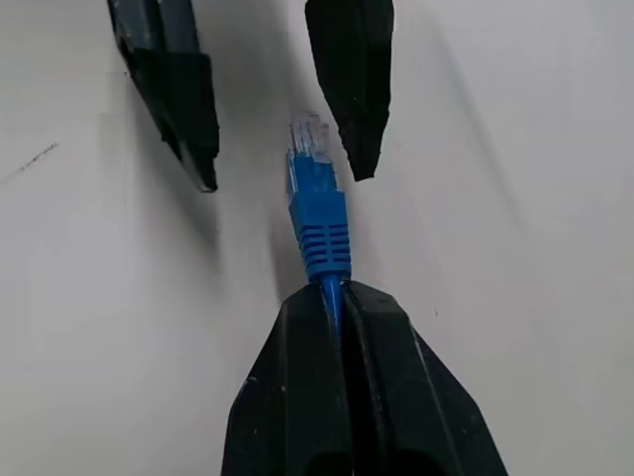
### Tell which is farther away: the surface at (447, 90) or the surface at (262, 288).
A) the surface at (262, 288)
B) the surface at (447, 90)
B)

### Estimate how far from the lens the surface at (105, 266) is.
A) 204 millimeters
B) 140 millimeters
B)

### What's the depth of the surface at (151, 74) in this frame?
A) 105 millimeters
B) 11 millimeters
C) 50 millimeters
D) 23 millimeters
A)

